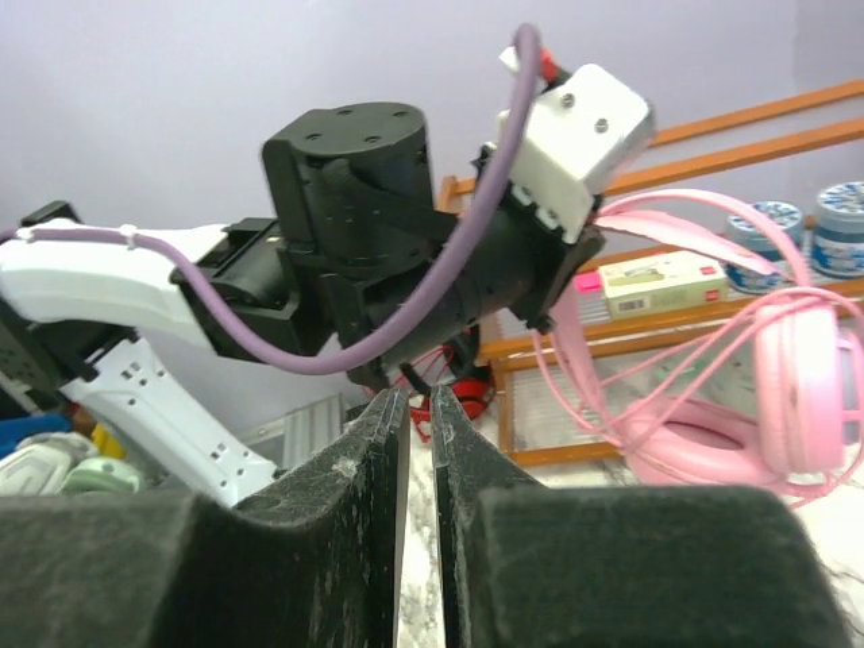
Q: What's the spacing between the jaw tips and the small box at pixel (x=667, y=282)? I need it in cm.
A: 43.9 cm
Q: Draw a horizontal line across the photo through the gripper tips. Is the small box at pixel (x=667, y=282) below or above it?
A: above
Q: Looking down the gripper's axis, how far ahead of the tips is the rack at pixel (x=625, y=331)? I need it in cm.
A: 25.6 cm
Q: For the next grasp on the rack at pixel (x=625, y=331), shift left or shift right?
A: right
